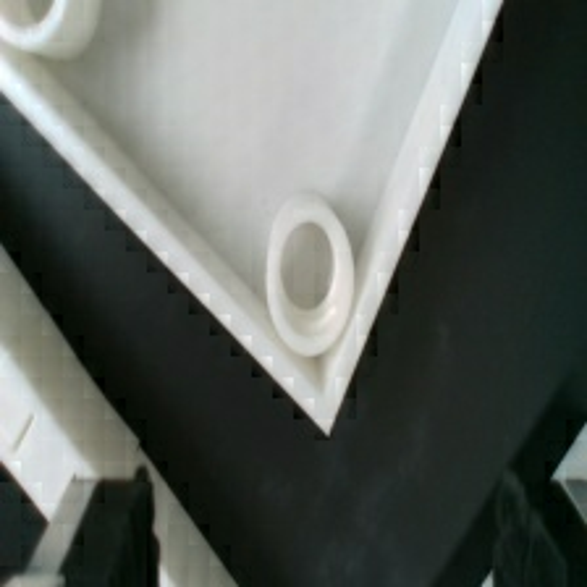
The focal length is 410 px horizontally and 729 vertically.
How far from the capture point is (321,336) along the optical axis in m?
0.155

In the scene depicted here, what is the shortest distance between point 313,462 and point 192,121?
100 millimetres

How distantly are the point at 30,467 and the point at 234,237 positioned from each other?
0.089 meters

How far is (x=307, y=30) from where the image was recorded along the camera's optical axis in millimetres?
165

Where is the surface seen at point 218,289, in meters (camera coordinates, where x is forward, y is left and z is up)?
(0.151, 0.029, 0.000)

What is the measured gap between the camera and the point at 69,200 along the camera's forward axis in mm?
169

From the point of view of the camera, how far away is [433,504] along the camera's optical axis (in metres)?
0.198

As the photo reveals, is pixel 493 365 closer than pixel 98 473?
No

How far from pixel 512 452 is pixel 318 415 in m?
0.103

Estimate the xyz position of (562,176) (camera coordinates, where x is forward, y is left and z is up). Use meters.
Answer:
(0.182, -0.116, 0.028)

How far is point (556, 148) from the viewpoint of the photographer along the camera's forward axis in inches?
7.09

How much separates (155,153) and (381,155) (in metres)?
0.092

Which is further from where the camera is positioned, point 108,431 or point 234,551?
point 234,551

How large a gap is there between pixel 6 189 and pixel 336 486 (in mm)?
157

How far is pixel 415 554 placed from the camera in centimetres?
20.1

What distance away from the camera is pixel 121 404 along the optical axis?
0.182 m

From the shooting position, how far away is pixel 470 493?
19.8 cm

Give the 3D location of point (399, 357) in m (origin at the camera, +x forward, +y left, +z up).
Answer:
(0.187, -0.046, -0.018)

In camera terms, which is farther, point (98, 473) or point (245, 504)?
point (245, 504)

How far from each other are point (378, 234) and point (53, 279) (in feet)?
0.440

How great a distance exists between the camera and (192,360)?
18.1 centimetres
